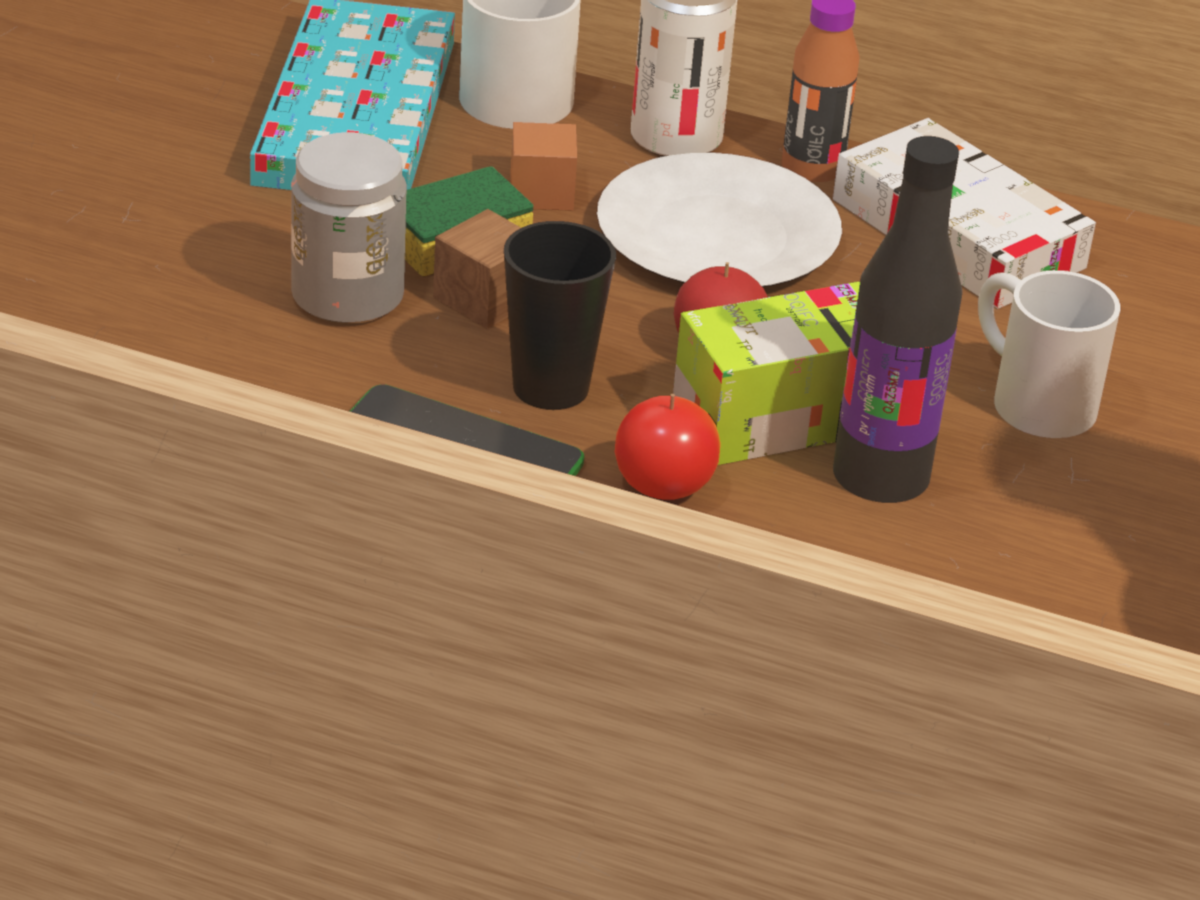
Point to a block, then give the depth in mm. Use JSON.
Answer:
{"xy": [474, 268], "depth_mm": 1795}

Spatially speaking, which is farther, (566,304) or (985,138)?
(985,138)

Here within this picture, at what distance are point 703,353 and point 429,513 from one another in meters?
0.687

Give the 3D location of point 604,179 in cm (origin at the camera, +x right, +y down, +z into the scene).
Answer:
(0.3, -18.9, 196.6)

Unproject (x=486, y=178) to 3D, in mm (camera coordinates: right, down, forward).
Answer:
(-76, -183, 1896)

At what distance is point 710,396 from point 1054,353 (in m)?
0.215

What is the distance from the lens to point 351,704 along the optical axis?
3.600 ft

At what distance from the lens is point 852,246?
1.919 meters

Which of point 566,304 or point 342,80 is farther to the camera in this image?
point 342,80

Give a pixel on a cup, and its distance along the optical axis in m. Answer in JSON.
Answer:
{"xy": [556, 309], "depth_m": 1.694}

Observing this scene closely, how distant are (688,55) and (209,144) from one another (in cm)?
34.1

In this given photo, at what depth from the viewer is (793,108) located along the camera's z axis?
1958mm

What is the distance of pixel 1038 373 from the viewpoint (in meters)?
1.735

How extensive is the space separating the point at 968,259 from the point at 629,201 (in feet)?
0.770

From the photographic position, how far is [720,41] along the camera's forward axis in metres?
1.941

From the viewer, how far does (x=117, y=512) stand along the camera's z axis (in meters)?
1.084

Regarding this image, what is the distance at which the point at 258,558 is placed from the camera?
107.0 centimetres

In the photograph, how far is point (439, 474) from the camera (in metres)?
1.012

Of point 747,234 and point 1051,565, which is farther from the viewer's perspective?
point 747,234
